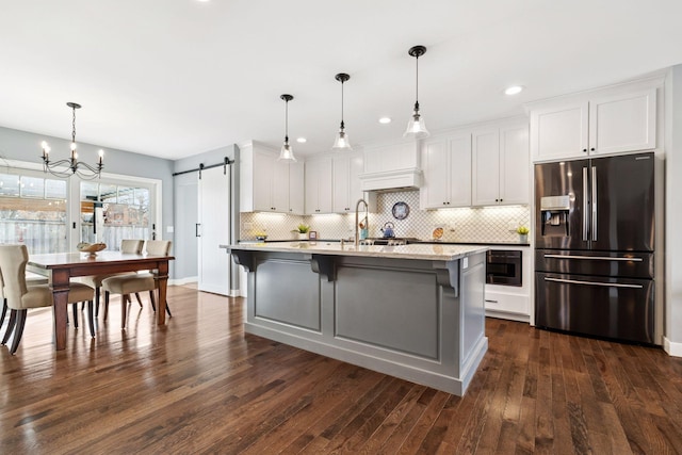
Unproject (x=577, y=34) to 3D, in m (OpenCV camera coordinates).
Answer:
(1.72, -1.41, 2.35)

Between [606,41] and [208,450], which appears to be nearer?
[208,450]

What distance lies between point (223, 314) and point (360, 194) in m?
2.83

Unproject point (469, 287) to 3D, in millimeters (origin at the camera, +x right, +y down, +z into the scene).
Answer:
(963, 447, 2406)

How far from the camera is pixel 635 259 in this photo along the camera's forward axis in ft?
9.95

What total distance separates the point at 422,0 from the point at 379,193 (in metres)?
3.63

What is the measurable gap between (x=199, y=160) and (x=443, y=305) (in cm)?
521

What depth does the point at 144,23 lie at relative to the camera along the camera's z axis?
7.31 ft

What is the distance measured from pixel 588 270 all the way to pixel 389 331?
2320mm

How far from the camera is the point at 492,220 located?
14.5ft

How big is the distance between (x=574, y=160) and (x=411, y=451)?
129 inches

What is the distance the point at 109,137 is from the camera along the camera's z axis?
490 cm

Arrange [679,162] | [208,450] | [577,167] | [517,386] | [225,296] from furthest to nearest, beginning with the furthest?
[225,296] > [577,167] > [679,162] > [517,386] > [208,450]

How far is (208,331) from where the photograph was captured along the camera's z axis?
3420mm

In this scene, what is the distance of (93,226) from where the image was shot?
5371mm

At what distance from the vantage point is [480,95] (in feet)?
11.2

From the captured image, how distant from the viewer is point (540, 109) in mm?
3564

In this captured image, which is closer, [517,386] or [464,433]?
[464,433]

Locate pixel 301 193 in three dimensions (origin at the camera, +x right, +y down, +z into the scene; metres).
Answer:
(-0.77, -0.65, 6.15)

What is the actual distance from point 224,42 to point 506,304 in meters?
4.01

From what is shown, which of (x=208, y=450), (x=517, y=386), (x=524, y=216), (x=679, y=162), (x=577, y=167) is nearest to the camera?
(x=208, y=450)

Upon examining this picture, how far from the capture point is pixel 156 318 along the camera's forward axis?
3.93 m

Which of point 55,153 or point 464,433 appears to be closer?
point 464,433
